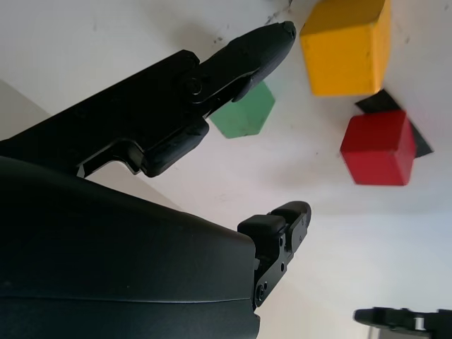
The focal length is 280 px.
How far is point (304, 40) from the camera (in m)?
0.178
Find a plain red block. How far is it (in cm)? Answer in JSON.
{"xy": [378, 146], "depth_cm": 22.3}
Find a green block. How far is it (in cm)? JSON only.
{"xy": [242, 118], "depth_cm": 26.1}
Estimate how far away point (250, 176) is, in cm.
43.2
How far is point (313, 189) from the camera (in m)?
0.389
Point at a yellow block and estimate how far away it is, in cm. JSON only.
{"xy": [346, 33], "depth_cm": 16.3}
